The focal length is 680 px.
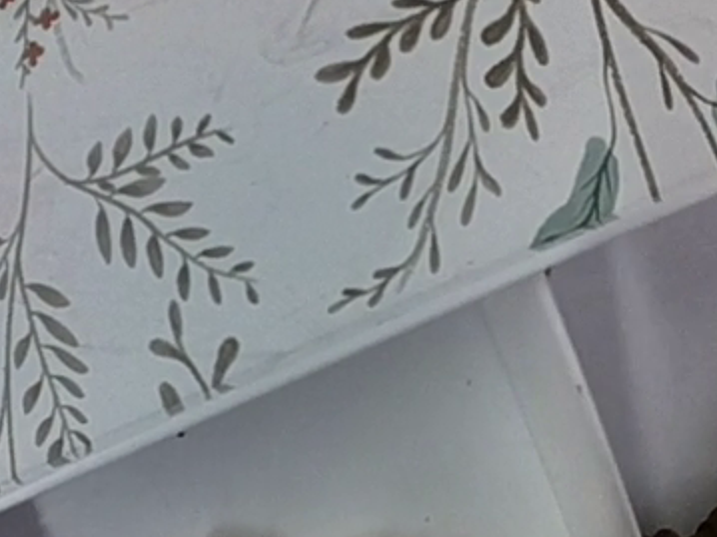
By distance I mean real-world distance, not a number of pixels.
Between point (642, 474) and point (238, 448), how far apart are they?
66 mm

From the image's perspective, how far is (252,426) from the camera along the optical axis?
10.1 centimetres

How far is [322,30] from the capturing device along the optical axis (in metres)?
0.105

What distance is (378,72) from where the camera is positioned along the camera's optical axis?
10.6 cm

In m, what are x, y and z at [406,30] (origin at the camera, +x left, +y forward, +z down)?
(-0.007, 0.106, -0.039)

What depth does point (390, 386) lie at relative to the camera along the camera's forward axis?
10.2 centimetres

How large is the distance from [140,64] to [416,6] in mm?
45

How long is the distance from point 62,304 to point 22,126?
0.030 metres

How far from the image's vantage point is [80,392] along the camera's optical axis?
3.97 inches

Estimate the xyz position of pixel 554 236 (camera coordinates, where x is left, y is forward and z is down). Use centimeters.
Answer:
(-3.1, 10.6, -0.5)

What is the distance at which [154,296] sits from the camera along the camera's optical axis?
10.2 cm

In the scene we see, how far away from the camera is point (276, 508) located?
10.1 cm

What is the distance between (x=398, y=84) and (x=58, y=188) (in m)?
0.056

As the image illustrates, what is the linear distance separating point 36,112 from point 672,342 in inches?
4.39

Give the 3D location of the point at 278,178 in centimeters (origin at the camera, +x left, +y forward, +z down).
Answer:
(1.2, 10.4, -1.4)

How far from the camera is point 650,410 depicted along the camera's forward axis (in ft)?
0.341

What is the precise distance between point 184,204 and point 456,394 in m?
0.051

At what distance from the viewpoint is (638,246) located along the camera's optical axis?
0.105 m
